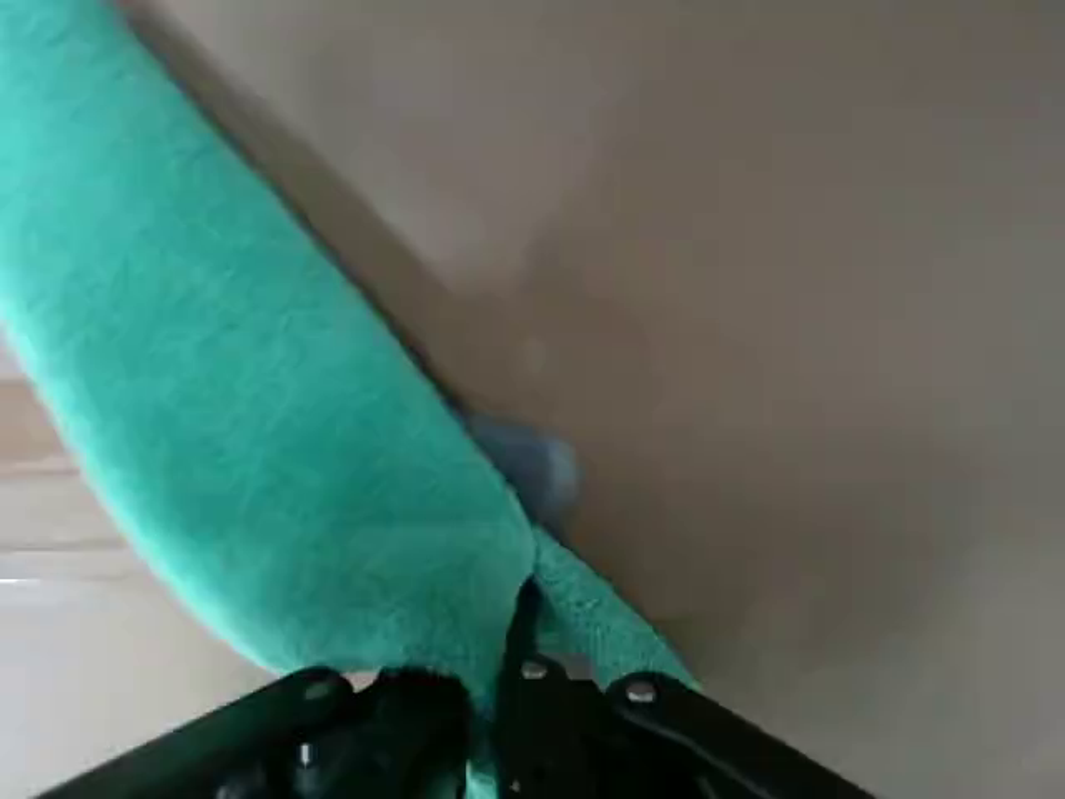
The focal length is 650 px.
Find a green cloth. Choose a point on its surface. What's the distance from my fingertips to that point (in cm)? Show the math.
Where the fingertips would meet: at (501, 618), depth ~ 15.6 cm
Green cloth: at (250, 420), depth ~ 13.5 cm
Ahead = object depth - fingertip depth = 13.5 - 15.6 = -2.1 cm
Right of the fingertips ~ -5.2 cm
Down from the fingertips ~ -4.8 cm
Straight-line distance = sqrt(ahead**2 + right**2 + down**2) = sqrt((-2.1)**2 + (-5.2)**2 + (-4.8)**2) = 7.4 cm
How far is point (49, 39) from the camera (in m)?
0.123
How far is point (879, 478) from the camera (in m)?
0.157
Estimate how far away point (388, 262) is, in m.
0.140
